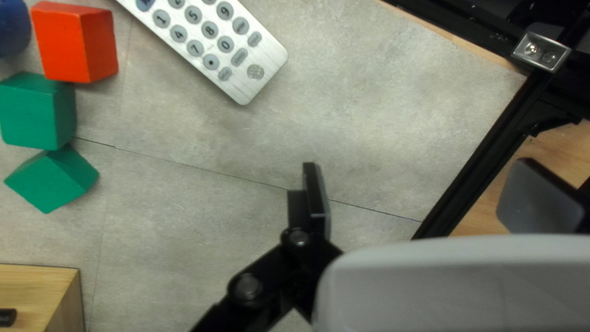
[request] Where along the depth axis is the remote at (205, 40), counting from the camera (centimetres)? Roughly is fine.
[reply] I'd estimate 20 cm.
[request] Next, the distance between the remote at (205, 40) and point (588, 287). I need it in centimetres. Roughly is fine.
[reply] About 21 cm apart.
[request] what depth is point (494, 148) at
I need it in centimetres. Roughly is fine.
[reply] It's about 28 cm away.
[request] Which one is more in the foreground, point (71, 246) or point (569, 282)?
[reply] Point (569, 282) is in front.
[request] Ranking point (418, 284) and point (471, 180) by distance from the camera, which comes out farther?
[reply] Point (471, 180) is deeper.
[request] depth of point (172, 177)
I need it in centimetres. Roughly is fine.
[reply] Estimated at 28 cm.
